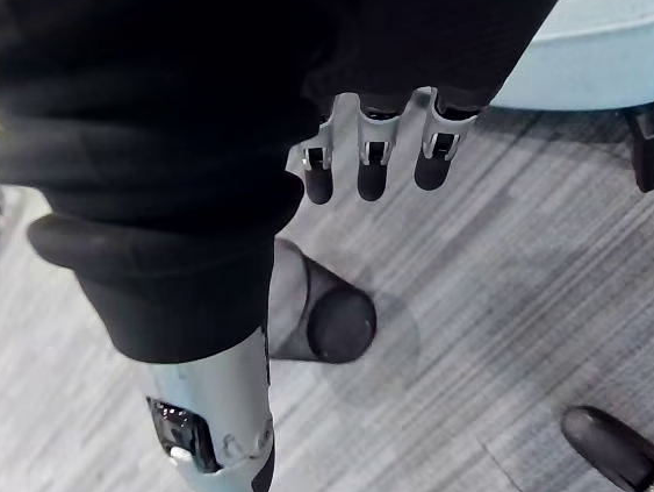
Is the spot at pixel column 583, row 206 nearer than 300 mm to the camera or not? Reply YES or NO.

NO

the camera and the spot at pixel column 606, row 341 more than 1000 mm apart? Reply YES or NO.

NO

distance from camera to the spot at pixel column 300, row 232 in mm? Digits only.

968

